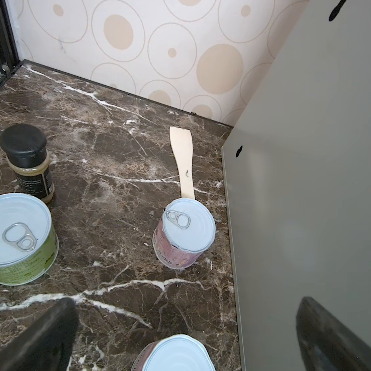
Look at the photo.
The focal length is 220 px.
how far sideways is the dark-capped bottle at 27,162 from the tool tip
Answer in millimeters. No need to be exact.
Left 165 mm
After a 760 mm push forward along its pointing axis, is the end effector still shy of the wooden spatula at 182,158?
No
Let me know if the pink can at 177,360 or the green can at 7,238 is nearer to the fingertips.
The pink can
